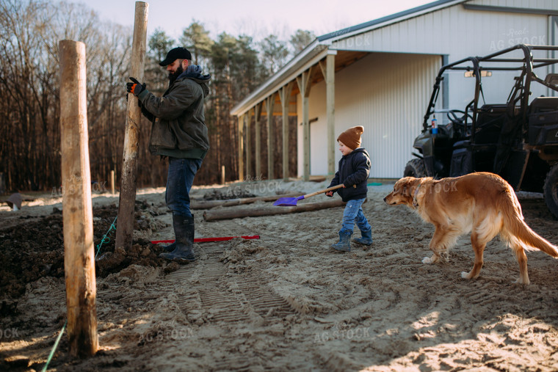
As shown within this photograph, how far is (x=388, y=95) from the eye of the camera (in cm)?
1373

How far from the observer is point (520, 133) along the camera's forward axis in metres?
6.20

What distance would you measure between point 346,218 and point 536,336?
9.06 ft

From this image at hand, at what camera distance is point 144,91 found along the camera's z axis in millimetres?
4285

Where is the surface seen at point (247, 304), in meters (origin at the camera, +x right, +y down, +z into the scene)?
(-0.27, 1.02, 3.31)

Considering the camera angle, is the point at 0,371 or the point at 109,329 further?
the point at 109,329

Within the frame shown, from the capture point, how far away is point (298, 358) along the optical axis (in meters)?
2.38

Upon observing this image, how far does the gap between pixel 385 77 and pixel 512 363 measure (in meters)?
12.9

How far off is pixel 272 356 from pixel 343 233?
113 inches

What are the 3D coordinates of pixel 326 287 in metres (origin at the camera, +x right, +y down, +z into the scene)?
(0.45, 0.96, 3.68)

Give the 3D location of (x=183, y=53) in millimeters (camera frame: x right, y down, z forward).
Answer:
(-1164, -1605, 4711)

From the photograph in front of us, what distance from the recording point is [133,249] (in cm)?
458

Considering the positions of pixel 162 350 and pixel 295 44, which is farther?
pixel 295 44

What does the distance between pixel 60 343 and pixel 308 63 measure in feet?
36.8

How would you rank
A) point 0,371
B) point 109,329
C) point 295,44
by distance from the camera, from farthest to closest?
point 295,44
point 109,329
point 0,371

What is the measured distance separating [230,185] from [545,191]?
615 inches

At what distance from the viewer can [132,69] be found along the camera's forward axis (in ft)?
14.9

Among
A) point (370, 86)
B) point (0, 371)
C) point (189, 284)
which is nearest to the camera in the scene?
point (0, 371)

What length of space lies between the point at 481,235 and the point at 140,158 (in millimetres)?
23729

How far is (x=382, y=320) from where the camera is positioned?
291 centimetres

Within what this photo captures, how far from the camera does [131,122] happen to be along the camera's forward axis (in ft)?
14.4

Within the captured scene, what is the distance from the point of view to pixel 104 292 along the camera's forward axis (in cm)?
369

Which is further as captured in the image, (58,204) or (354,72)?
(354,72)
